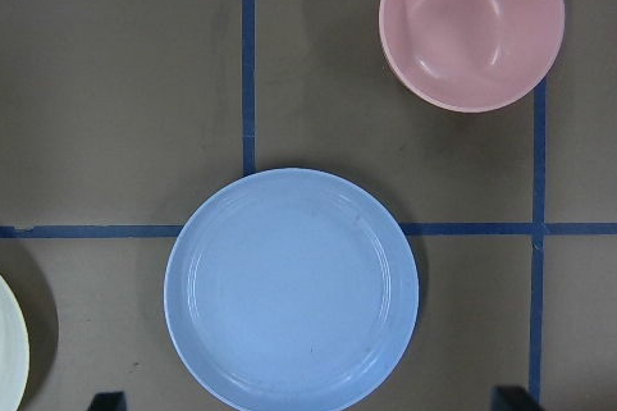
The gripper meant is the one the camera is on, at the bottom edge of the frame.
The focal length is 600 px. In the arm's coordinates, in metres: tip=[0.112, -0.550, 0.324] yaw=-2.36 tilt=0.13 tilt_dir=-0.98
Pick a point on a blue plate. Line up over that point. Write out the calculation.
Blue plate: at (291, 278)
Spot straight below the gripper: (268, 266)
Offset right in the picture ≈ 0.019 m
Offset up in the picture ≈ -0.011 m
Picture right, in the arm's axes = (cos(yaw), sin(yaw)) = (cos(-2.36), sin(-2.36)) = (-0.710, -0.704)
Picture up, in the arm's axes = (-sin(yaw), cos(yaw)) = (0.704, -0.710)
Move = offset right * picture right + offset up * picture up = 0.019 * (-0.710, -0.704) + (-0.011) * (0.704, -0.710) = (-0.021, -0.006) m
New position = tip + move = (0.112, -0.550) + (-0.021, -0.006) = (0.091, -0.556) m
Length of the move = sqrt((-0.021)^2 + (-0.006)^2) = 0.022 m
Lined up before the move (within 0.02 m)? 0.022 >= 0.02, so no
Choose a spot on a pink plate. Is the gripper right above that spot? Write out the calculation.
Pink plate: at (472, 14)
Spot straight below the gripper: (268, 266)
Offset right in the picture ≈ 0.170 m
Offset up in the picture ≈ 0.198 m
Picture right, in the arm's axes = (cos(yaw), sin(yaw)) = (cos(-2.36), sin(-2.36)) = (-0.710, -0.704)
Picture up, in the arm's axes = (-sin(yaw), cos(yaw)) = (0.704, -0.710)
Move = offset right * picture right + offset up * picture up = 0.170 * (-0.710, -0.704) + 0.198 * (0.704, -0.710) = (0.019, -0.260) m
New position = tip + move = (0.112, -0.550) + (0.019, -0.260) = (0.131, -0.810) m
Length of the move = sqrt(0.019^2 + (-0.260)^2) = 0.261 m
Lined up (within 0.02 m)? 0.261 >= 0.02, so no
